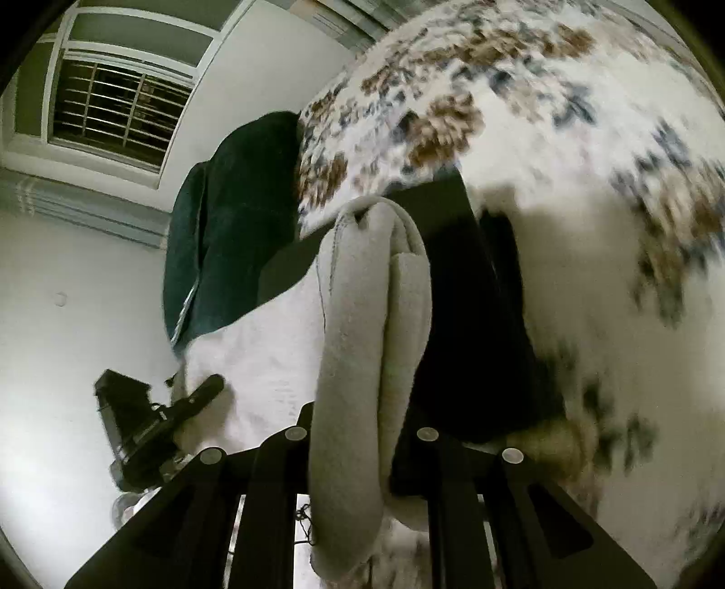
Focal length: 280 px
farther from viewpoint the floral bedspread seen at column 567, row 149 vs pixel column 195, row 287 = pixel column 195, row 287
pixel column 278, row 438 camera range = 8 cm
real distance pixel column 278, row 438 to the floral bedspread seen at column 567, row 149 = 28 cm
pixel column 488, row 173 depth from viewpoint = 23 cm
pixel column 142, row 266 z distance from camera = 178 cm
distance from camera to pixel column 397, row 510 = 7 cm
